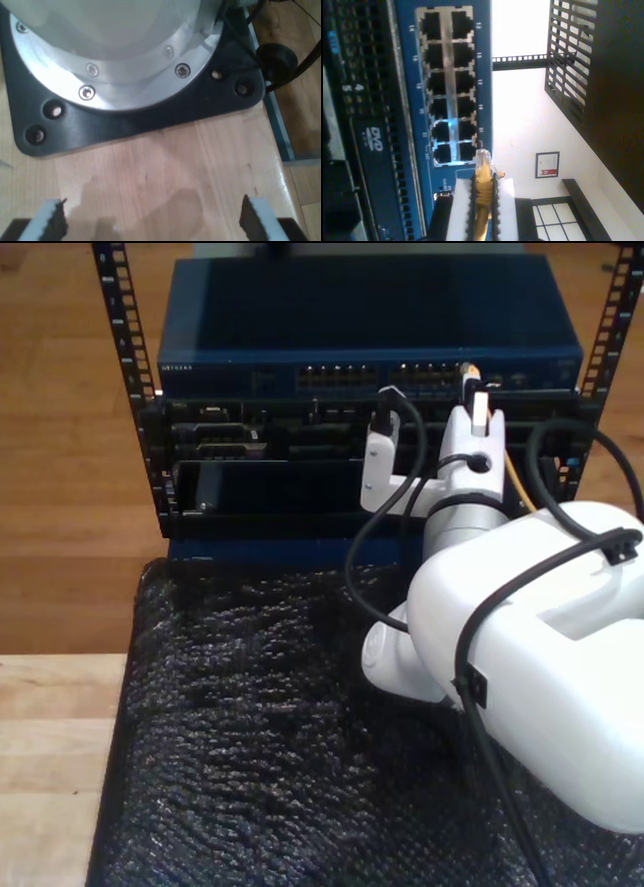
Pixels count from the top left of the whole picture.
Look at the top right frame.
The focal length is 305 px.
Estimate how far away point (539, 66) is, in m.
0.958
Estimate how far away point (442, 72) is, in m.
0.156
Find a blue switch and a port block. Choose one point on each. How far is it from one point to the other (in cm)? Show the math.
Blue switch: pixel (409, 75), depth ≈ 15.4 cm
Port block: pixel (449, 86), depth ≈ 16.0 cm
Offset in the image plane ≈ 2.0 cm
Depth offset = 16.0 - 15.4 = 0.6 cm
Distance = √(offset in the image plane² + depth offset²) = √(2.0² + 0.6²) = 2.1 cm
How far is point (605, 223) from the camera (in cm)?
443.2
